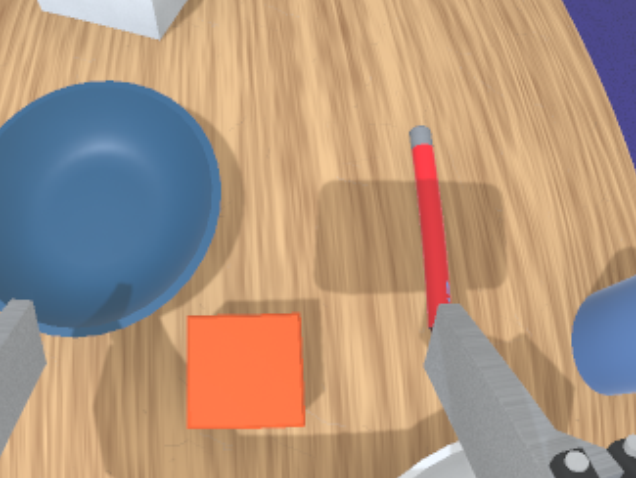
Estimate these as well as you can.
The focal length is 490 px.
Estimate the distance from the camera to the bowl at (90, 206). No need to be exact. 17 centimetres
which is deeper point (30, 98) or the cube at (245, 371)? Point (30, 98)
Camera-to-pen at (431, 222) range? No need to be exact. 18 centimetres
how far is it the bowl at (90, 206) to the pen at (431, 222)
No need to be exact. 13 centimetres
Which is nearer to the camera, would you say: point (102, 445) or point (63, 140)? Point (102, 445)
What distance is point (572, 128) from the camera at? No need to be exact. 22 centimetres
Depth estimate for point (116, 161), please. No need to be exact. 17 centimetres
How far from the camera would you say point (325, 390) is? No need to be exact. 16 centimetres
